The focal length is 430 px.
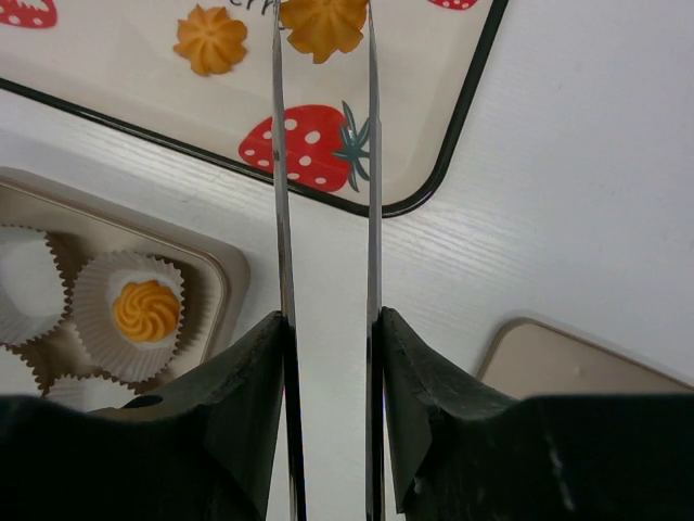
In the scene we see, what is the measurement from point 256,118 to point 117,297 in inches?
5.83

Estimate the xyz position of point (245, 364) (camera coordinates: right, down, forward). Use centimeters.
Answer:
(-2.3, 2.2, 9.6)

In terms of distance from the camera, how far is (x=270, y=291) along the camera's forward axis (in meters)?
0.288

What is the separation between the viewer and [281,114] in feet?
0.894

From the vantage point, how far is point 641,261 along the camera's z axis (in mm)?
293

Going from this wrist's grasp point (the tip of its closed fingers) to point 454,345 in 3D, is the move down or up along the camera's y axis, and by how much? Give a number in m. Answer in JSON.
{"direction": "down", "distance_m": 0.037}

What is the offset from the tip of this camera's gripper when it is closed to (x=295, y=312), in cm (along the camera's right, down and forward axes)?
(-3.0, 1.3, 13.6)

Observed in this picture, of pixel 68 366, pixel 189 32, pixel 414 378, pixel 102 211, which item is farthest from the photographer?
pixel 68 366

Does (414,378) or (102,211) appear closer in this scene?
(414,378)

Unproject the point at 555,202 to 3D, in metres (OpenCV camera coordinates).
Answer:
(0.139, -0.041, 0.287)

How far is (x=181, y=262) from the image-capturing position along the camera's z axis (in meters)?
0.278

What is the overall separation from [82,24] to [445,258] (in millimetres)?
273

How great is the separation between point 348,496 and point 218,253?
19.6 cm

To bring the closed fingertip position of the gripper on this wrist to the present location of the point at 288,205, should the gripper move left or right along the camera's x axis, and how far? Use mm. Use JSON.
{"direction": "left", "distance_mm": 34}

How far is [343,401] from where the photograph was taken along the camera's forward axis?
0.973 ft

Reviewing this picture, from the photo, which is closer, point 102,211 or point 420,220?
point 102,211

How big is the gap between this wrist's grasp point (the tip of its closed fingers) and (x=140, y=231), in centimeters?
13.4

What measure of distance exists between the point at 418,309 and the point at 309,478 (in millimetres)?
142

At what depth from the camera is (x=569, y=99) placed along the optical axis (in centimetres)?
28.1

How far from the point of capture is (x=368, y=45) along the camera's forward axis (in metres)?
0.272

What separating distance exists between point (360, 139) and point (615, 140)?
17.2cm

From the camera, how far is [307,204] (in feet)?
0.926

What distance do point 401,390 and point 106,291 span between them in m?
0.255

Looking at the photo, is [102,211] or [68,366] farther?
[68,366]

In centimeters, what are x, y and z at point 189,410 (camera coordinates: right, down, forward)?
(-2.3, 2.1, 6.1)

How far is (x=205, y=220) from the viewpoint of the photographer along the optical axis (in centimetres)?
28.2

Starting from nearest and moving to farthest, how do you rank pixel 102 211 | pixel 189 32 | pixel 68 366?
pixel 102 211
pixel 189 32
pixel 68 366
